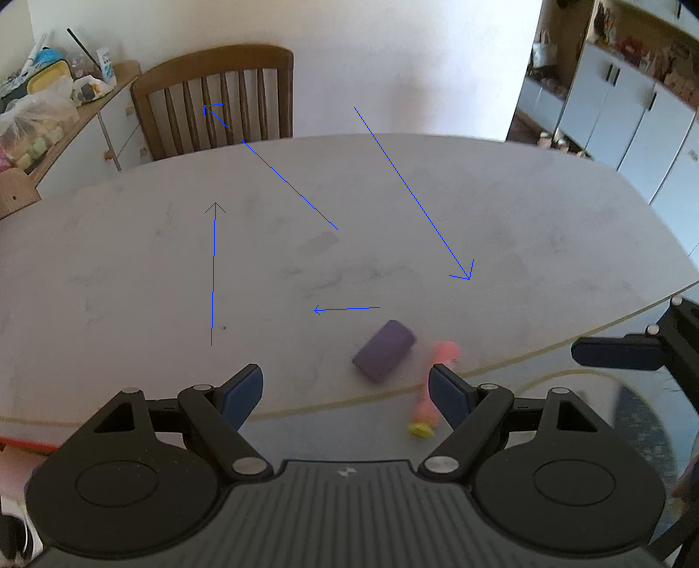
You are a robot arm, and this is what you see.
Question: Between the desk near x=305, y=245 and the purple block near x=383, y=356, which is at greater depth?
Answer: the desk

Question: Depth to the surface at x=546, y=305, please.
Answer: roughly 9.1 inches

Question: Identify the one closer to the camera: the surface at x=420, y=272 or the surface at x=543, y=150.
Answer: the surface at x=420, y=272

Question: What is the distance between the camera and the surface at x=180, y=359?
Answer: roughly 7.6 inches

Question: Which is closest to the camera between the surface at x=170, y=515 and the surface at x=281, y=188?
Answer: the surface at x=170, y=515

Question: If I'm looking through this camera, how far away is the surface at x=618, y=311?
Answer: roughly 9.0 inches

